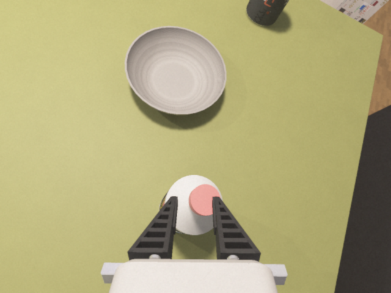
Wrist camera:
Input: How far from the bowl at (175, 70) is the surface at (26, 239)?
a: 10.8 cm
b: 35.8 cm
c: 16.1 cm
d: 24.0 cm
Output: b
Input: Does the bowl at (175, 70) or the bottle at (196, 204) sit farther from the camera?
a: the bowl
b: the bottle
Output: a
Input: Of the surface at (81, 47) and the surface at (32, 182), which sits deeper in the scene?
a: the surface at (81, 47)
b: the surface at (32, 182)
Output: a
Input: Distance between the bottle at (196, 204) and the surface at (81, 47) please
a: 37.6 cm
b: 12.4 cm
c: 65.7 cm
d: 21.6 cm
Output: a
